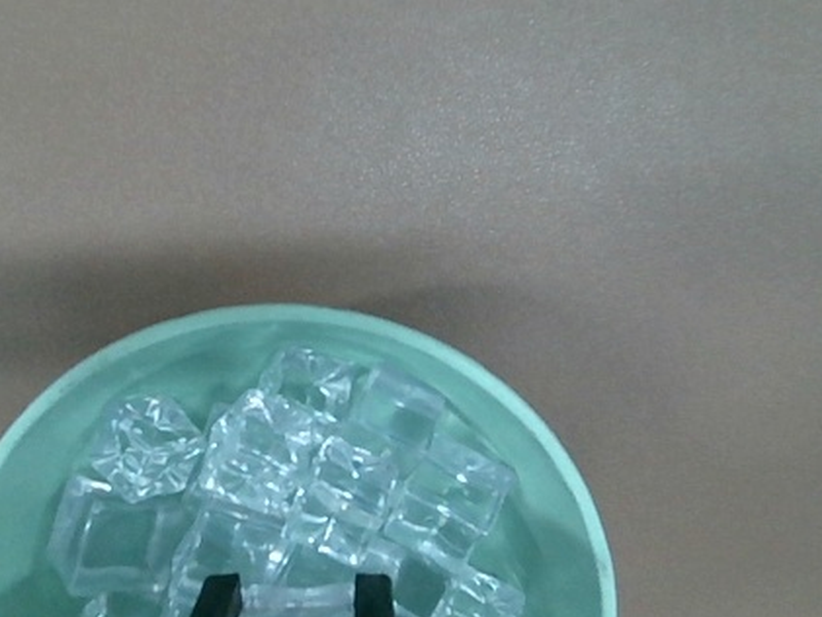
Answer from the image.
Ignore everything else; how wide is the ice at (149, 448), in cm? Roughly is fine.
~2 cm.

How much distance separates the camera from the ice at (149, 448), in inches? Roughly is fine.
~7 in.

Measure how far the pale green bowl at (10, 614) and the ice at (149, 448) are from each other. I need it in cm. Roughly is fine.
~5 cm.

